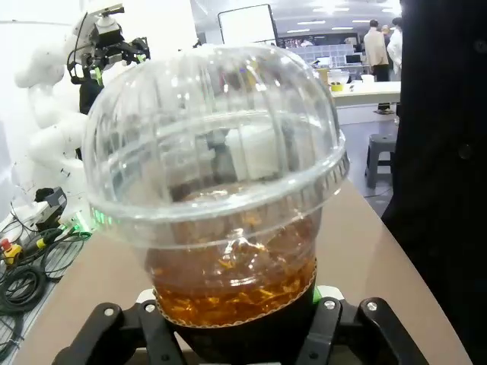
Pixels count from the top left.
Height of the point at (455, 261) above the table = 2.3 centimeters
